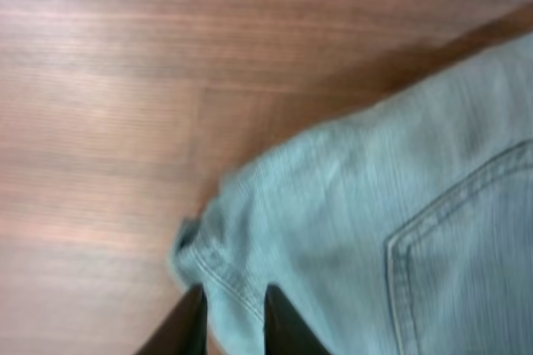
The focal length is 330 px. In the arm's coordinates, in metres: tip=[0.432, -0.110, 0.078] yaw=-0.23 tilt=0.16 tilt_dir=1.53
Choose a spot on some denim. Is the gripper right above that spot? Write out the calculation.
Denim: pixel (392, 214)
Where the gripper would land: (241, 201)
Offset right in the image ≈ 0.078 m
Offset up in the image ≈ -0.005 m
Image right, in the arm's axes = (cos(yaw), sin(yaw)) = (cos(-0.23), sin(-0.23)) = (0.974, -0.228)
Image up, in the arm's axes = (-sin(yaw), cos(yaw)) = (0.228, 0.974)
Move = offset right · image right + offset up · image up = 0.078 · (0.974, -0.228) + (-0.005) · (0.228, 0.974) = (0.075, -0.023) m
Target = tip + move = (0.432, -0.110) + (0.075, -0.023) = (0.507, -0.133) m
Length of the move = √(0.075² + (-0.023)²) = 0.078 m
Lined up (within 0.02 m)? 0.078 ≥ 0.02, so no
